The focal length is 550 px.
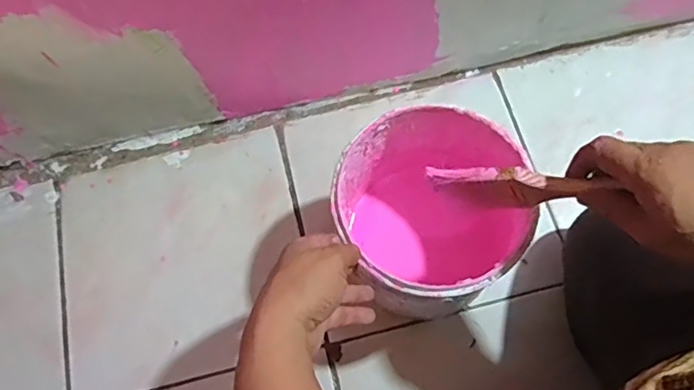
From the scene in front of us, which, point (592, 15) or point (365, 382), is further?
point (592, 15)

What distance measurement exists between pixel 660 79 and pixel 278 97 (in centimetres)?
49.2

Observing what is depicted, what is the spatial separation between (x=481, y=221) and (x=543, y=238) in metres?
0.097

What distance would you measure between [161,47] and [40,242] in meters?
0.299

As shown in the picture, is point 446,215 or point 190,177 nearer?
point 446,215

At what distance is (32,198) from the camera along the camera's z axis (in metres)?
0.692

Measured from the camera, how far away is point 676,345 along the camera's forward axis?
0.433m

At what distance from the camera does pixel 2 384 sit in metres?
0.619

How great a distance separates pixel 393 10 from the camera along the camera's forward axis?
587mm

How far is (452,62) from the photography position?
0.699 metres

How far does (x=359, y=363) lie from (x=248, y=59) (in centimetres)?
36.5

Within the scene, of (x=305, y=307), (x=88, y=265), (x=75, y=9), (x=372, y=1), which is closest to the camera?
(x=305, y=307)

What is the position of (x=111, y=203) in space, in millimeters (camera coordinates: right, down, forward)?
(-297, 11, 690)

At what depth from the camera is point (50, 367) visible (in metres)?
0.621

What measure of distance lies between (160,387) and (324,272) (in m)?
0.355

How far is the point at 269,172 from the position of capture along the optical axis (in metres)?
0.695

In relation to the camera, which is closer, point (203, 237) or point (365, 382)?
point (365, 382)

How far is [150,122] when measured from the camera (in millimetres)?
700

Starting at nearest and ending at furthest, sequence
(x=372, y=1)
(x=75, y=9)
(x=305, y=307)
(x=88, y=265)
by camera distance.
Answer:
(x=305, y=307)
(x=75, y=9)
(x=372, y=1)
(x=88, y=265)

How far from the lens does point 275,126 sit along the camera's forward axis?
2.348 ft

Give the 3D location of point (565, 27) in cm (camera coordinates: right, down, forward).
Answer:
(27.1, -20.9, 68.0)

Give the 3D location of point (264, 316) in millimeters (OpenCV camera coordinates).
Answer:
(-51, 74, 336)

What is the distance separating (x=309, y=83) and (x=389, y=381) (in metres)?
0.375
